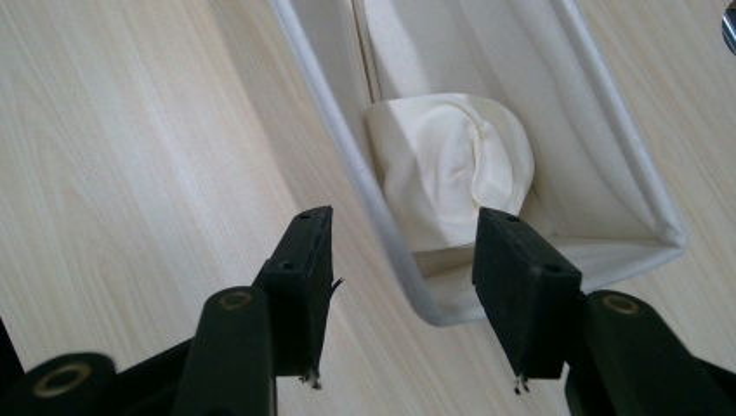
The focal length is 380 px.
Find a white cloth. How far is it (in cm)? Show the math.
Location: (448, 137)
Edge pixels: (385, 182), (530, 149)
Apparent size = √((530 - 385)² + (182 - 149)²) = 149 px
Actual size ≈ 7.8 cm
Depth = focal length × actual size / apparent size = 380 × 7.8 / 149 = 19.9 cm
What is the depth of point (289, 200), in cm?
23.9
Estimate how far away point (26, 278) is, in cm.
23.6
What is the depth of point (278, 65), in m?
0.244
